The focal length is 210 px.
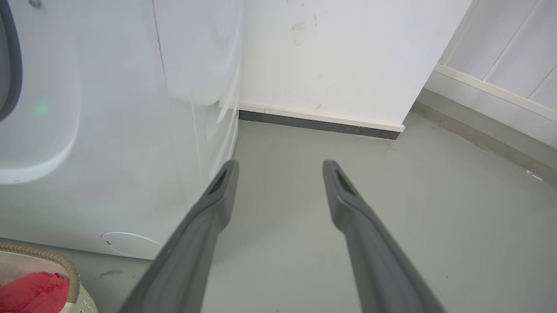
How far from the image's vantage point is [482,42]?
41.87 inches

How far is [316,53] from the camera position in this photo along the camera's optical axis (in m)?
0.725

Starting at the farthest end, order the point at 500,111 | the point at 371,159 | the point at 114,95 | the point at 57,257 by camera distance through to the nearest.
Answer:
the point at 500,111 > the point at 371,159 > the point at 57,257 > the point at 114,95

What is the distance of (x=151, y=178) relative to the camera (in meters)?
0.256

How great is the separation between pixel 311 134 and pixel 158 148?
0.716 m

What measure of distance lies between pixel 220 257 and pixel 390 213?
48.4 cm

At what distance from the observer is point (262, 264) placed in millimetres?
471

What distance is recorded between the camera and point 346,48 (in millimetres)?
711

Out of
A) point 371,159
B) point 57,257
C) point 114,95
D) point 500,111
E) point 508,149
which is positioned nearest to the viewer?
point 114,95

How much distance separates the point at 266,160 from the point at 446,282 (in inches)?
22.71

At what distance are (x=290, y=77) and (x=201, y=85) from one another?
0.538m

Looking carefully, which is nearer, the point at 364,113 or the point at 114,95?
the point at 114,95

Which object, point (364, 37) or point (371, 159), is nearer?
point (364, 37)

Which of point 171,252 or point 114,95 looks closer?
point 171,252

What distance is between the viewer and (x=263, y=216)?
567 millimetres

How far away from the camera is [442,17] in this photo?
2.124 feet

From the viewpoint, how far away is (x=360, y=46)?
2.318 feet

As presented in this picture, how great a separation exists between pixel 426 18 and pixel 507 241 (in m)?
0.718

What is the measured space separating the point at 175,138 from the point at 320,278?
425mm

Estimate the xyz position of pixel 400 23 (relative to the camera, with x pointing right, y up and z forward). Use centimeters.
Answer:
(38.4, 41.0, 66.2)

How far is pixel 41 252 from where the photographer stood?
292 mm

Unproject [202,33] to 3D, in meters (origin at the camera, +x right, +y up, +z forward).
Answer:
(-0.097, 0.156, 0.276)

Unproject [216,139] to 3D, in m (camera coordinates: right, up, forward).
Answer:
(-0.127, 0.030, 0.448)
